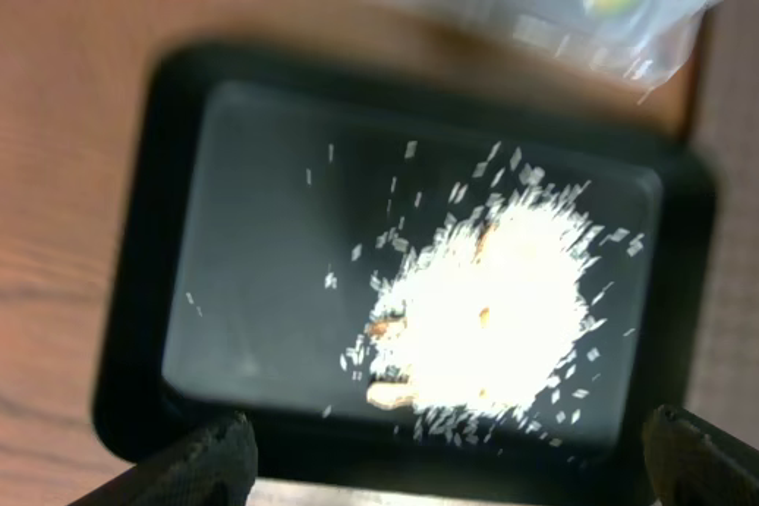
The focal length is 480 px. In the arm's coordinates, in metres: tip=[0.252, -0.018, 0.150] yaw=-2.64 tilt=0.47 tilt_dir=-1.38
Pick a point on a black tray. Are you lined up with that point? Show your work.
Black tray: pixel (232, 330)
Spot straight below the gripper: (397, 327)
Gap right in the image ≈ -0.083 m
Gap up in the image ≈ -0.002 m
Image right, in the arm's axes = (cos(yaw), sin(yaw)) = (cos(-2.64), sin(-2.64)) = (-0.877, -0.481)
Image up, in the arm's axes = (-sin(yaw), cos(yaw)) = (0.481, -0.877)
Move = gap right × image right + gap up × image up = -0.083 × (-0.877, -0.481) + (-0.002) × (0.481, -0.877) = (0.072, 0.042) m
Target = tip + move = (0.252, -0.018) + (0.072, 0.042) = (0.324, 0.024) m
Length of the move = √(0.072² + 0.042²) = 0.083 m
Lined up (within 0.02 m)? 0.083 ≥ 0.02, so no
